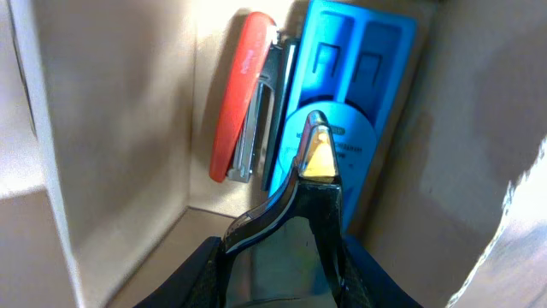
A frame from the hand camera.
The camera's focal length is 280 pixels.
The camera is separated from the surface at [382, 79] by 14.0 centimeters.
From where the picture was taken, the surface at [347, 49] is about 13.8 centimeters away.
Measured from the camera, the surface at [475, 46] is 10.4 centimeters away.
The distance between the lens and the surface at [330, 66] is 14.2 centimeters.
